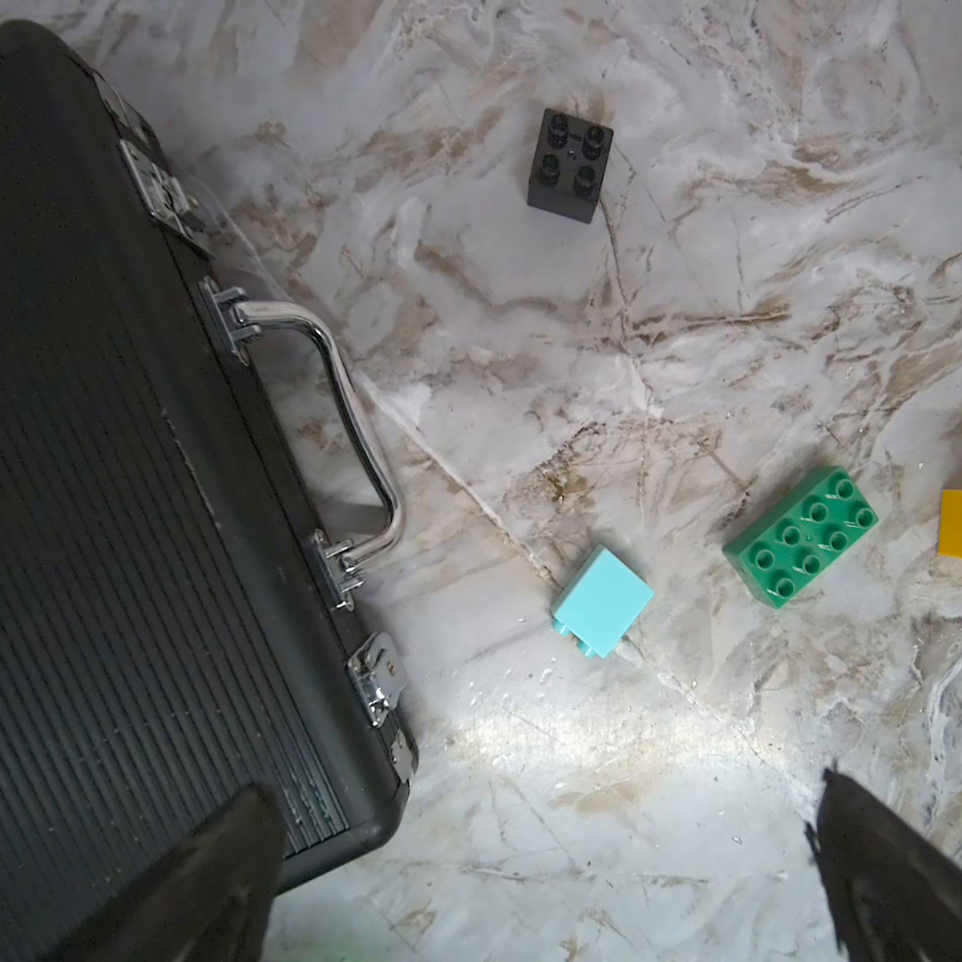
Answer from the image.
Is the black lego brick at [570, 158]'s width under 7 centimetres? -> Yes.
Please compute the straight-line distance between the black case at [78, 646] and the black lego brick at [570, 158]. (Unit: centimetres) Round it. Say it as you would aloud. -> Twenty-six centimetres.
Would you say the light blue brick at [608, 596] is wider than 2 centimetres? -> Yes.
Estimate depth: the light blue brick at [608, 596]. (Unit: centimetres) Round it. Say it as you would aloud. -> Twenty-five centimetres.
Which one is closer to the lens, the black lego brick at [570, 158] or the black case, in this image? -> The black case.
